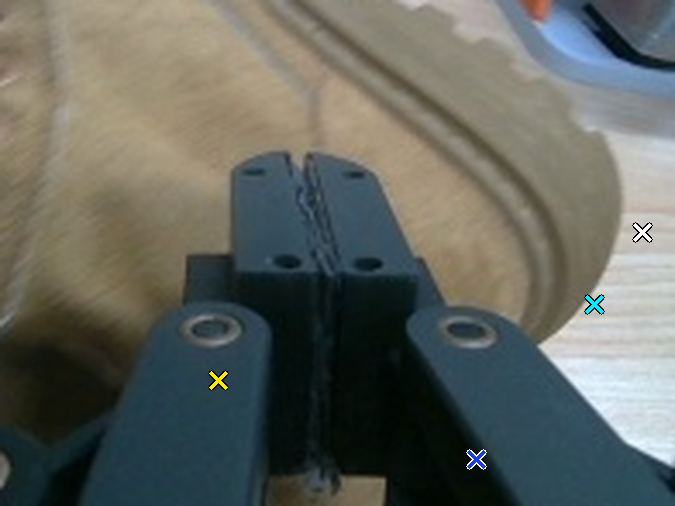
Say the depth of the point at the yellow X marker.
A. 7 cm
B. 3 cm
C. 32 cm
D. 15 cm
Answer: A.
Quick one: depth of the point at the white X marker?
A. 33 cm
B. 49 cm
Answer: A.
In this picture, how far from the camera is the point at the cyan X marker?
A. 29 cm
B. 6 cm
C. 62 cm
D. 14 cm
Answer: A.
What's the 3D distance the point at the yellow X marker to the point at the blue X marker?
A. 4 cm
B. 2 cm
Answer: B.
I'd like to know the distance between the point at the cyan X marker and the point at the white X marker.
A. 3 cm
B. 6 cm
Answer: B.
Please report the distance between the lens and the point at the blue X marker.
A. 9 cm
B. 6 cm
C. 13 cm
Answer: B.
